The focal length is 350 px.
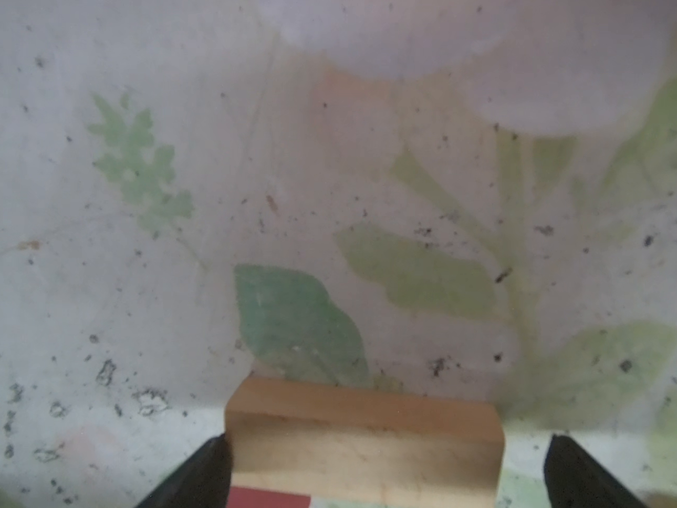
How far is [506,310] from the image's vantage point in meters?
0.092

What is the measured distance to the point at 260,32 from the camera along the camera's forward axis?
0.088m

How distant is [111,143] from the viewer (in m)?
0.103

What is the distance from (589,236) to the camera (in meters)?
0.083

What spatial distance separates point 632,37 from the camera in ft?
0.231

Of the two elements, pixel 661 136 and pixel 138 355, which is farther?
pixel 138 355

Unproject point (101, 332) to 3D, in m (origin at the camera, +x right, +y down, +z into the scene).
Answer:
(-0.071, 0.022, 0.120)

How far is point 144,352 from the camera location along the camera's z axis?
4.67 inches

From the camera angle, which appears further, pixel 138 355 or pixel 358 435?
pixel 138 355

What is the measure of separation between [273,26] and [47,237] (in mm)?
86

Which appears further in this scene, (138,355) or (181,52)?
(138,355)

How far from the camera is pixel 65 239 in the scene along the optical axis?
0.113m

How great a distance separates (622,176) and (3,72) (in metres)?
0.158

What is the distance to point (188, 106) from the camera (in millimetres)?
96

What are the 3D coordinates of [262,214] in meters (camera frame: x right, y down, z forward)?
(-0.019, -0.010, 0.099)

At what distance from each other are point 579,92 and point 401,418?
0.088 metres

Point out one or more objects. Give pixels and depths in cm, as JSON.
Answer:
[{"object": "flat tan bar", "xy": [356, 414], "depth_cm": 9.6}]

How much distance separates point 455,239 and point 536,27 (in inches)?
1.95
